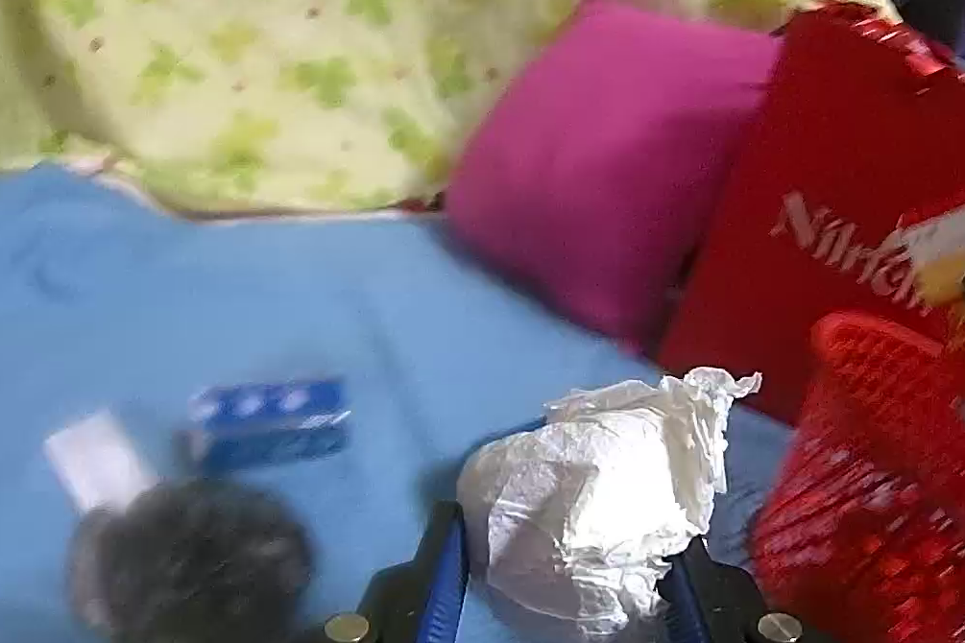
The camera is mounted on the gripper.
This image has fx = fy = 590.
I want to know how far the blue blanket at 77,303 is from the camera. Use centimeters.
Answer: About 37.8 centimeters.
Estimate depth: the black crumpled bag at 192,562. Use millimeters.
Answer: About 188 millimeters.
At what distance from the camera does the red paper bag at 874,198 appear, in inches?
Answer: About 14.0 inches.
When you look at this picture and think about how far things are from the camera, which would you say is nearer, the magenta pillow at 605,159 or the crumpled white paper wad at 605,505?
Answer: The crumpled white paper wad.
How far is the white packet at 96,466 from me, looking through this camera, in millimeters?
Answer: About 237 millimeters.
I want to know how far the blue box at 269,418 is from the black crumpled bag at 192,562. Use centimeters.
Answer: About 9.5 centimeters.
